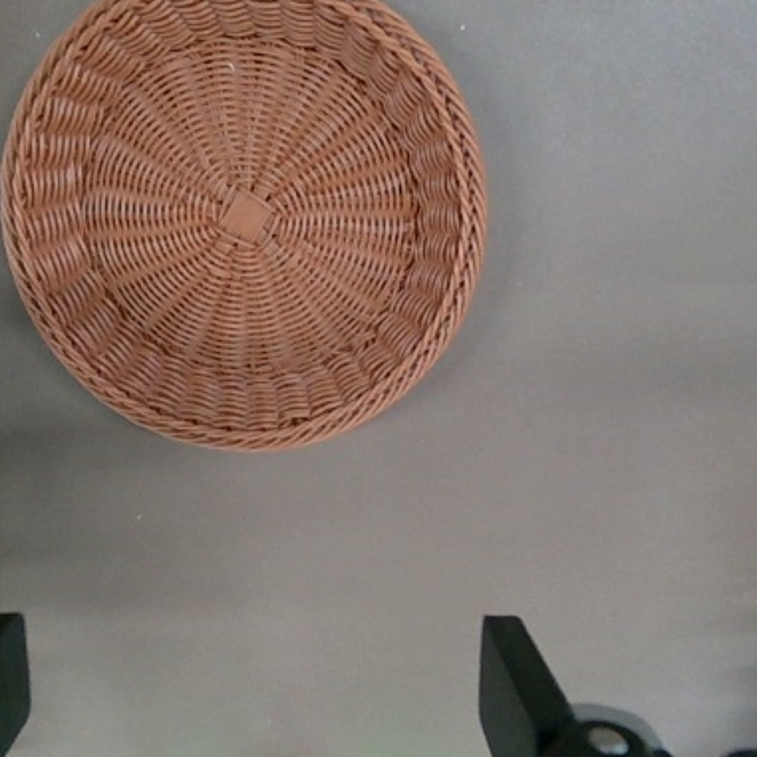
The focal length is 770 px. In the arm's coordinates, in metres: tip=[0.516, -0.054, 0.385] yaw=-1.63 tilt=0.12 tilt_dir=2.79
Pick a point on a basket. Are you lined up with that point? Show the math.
Basket: at (243, 175)
Going straight down, the gripper lands at: (315, 304)
Offset right in the picture ≈ -0.045 m
Offset up in the picture ≈ 0.083 m
Picture right, in the arm's axes = (cos(yaw), sin(yaw)) = (cos(-1.63), sin(-1.63)) = (-0.059, -0.998)
Picture up, in the arm's axes = (-sin(yaw), cos(yaw)) = (0.998, -0.059)
Move = offset right × picture right + offset up × picture up = -0.045 × (-0.059, -0.998) + 0.083 × (0.998, -0.059) = (0.085, 0.040) m
Goal = tip + move = (0.516, -0.054) + (0.085, 0.040) = (0.601, -0.014) m
Distance to move = √(0.085² + 0.040²) = 0.094 m
Lined up (within 0.02 m)? 0.094 ≥ 0.02, so no
